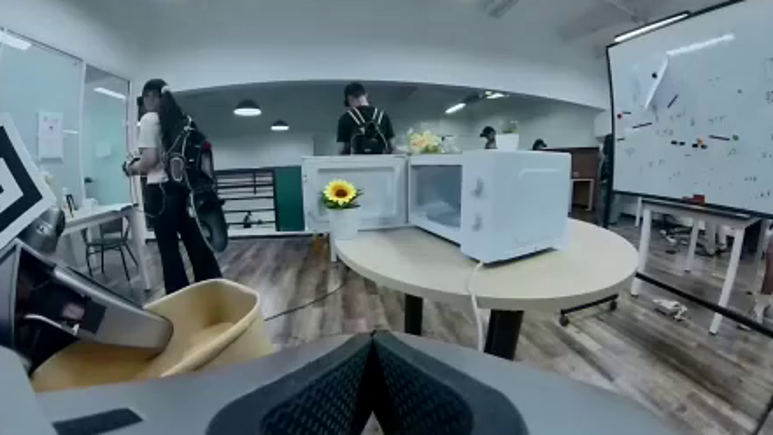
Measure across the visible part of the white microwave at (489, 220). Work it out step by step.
True size ≈ 23.2 cm
Endpoints: (489, 151), (489, 262)
Size in the image = 262 - 151 = 111 px
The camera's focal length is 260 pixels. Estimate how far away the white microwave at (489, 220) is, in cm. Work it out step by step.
Distance = focal length * true size / size in the image = 260 * 23.2 / 111 = 54.3 cm
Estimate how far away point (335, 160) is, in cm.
85.0
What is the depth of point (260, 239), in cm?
339.2
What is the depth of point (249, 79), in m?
3.10
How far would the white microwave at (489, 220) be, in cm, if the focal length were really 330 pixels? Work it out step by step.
Distance = focal length * true size / size in the image = 330 * 23.2 / 111 = 69.0 cm
